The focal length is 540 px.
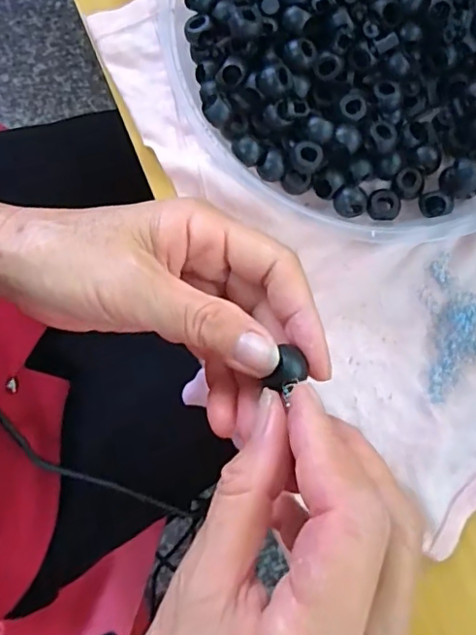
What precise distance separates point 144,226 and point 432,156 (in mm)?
164

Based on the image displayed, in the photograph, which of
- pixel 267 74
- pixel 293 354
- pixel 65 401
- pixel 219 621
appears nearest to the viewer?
pixel 219 621

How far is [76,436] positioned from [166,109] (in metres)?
0.24

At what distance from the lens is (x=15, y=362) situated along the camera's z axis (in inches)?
14.92

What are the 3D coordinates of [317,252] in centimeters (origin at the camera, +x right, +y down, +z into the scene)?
(4.3, -3.8, 28.9)

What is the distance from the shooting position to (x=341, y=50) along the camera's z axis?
25.3 centimetres

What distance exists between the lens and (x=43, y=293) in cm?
21.7

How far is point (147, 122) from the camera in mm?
286

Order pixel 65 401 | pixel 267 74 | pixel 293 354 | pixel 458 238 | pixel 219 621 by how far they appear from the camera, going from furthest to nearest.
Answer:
1. pixel 65 401
2. pixel 458 238
3. pixel 267 74
4. pixel 293 354
5. pixel 219 621

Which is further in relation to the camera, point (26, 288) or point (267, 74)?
point (267, 74)

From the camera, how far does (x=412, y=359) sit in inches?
11.64

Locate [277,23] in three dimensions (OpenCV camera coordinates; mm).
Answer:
(21, -154, 252)

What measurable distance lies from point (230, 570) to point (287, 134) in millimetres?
194

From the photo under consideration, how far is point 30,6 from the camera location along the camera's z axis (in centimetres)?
77.9

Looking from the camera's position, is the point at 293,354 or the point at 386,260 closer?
the point at 293,354

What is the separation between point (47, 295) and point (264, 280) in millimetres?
85

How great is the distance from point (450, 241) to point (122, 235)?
0.583 feet

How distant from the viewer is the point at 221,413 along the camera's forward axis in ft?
0.73

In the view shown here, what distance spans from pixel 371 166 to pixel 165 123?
0.382ft

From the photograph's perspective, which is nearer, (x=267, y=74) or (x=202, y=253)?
(x=202, y=253)

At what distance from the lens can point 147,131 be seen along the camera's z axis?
0.940ft

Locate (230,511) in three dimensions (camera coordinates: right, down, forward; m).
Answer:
(-0.002, 0.055, 0.183)

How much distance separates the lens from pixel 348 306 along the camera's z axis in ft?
0.96
